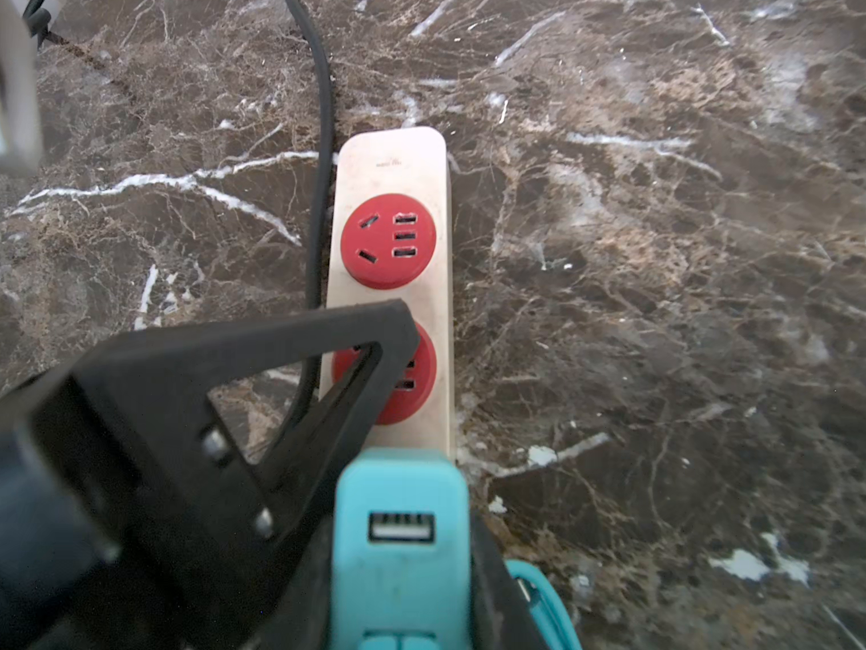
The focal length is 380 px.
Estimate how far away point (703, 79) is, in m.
0.163
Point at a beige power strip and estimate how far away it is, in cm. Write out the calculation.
Pixel: (396, 161)
Opposite edges: (326, 295), (451, 293)
Apparent size = √((451 − 326)² + (295 − 293)²) = 125 px
Real size ≈ 4.7 cm
Depth = focal length × real size / apparent size = 380 × 4.7 / 125 = 14.3 cm
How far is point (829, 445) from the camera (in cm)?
12.0
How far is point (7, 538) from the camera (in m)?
0.044
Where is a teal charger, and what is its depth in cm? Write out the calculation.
Pixel: (399, 594)
Opposite edges: (333, 554), (469, 554)
Apparent size = 469 − 333 = 136 px
Real size ≈ 2.5 cm
Depth = focal length × real size / apparent size = 380 × 2.5 / 136 = 7.0 cm
